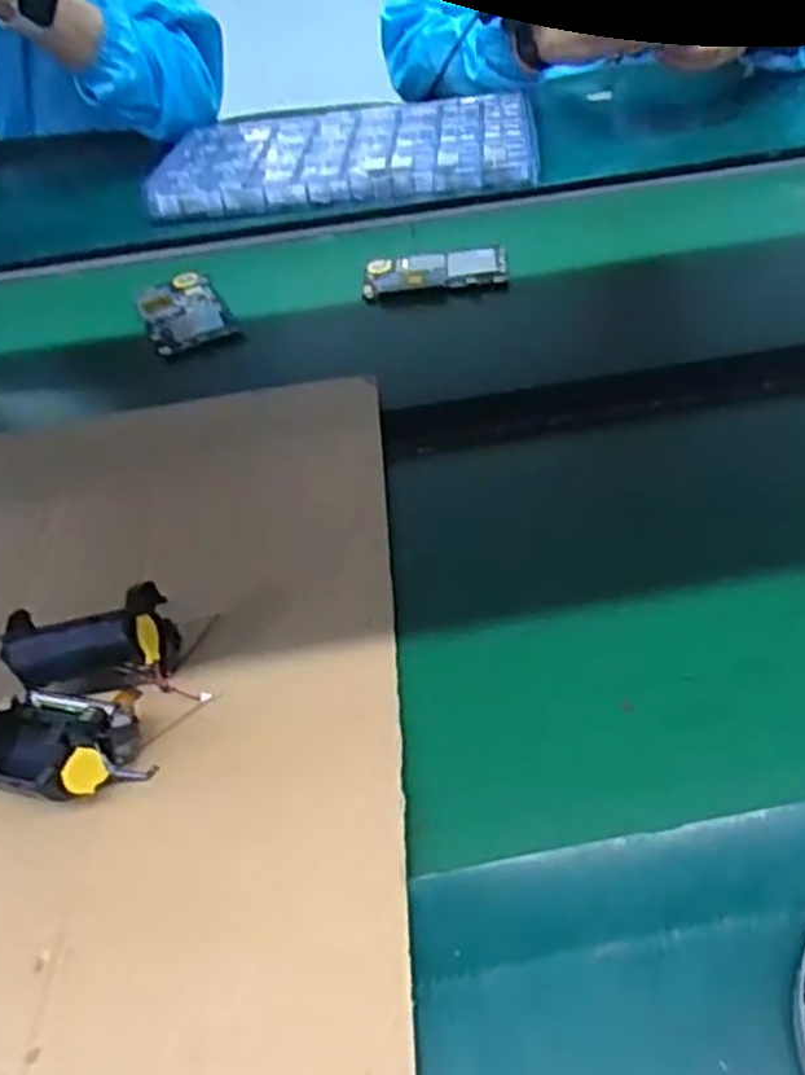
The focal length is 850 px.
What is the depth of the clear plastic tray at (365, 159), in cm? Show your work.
Opposite edges: (146, 178), (539, 146)
Real size ~ 42.3 cm
Size in pixels = sqrt((539 - 146)**2 + (178 - 146)**2) = 394 px
Distance from the camera = focal length * real size / size in pixels = 850 * 42.3 / 394 = 91.3 cm
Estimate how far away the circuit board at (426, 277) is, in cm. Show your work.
Opposite edges: (363, 281), (506, 264)
Real size ~ 12.7 cm
Size in pixels = sqrt((506 - 363)**2 + (281 - 264)**2) = 144 px
Distance from the camera = focal length * real size / size in pixels = 850 * 12.7 / 144 = 75.0 cm
